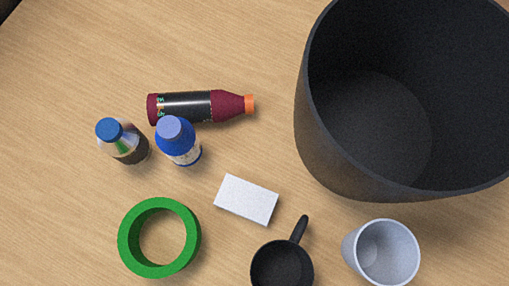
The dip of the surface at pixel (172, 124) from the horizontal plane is 0 degrees.
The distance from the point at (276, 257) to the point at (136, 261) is 18.8cm.
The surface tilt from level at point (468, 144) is 85 degrees.
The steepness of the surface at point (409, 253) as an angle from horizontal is 85 degrees.
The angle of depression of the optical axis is 74 degrees.
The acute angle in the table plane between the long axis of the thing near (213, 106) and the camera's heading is 83 degrees.
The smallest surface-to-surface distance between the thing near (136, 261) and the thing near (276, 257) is 7.5cm.
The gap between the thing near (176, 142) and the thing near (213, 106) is 0.8cm.
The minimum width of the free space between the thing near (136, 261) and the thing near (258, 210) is 3.0cm.
